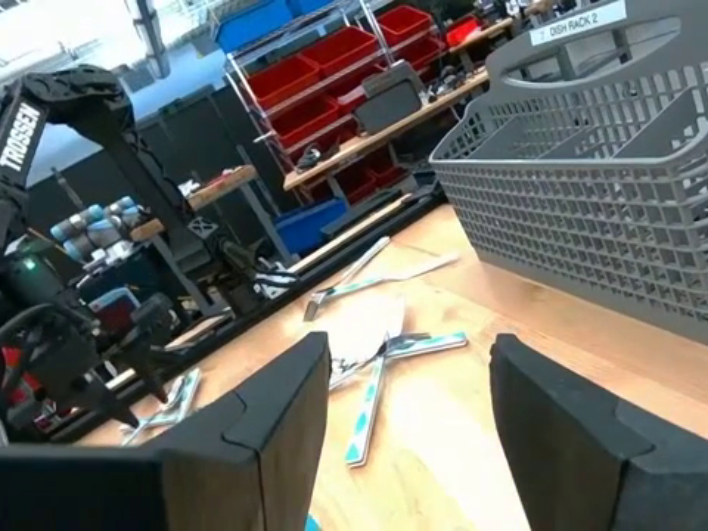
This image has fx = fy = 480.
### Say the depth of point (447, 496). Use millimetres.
Around 290 mm

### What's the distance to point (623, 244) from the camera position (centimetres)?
Around 31.7 cm

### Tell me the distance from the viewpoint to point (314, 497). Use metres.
Around 0.348 m

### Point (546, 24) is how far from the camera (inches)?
Around 15.2 in

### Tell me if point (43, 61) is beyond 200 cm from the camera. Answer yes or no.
Yes

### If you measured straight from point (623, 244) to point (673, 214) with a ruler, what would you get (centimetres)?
Around 5.9 cm

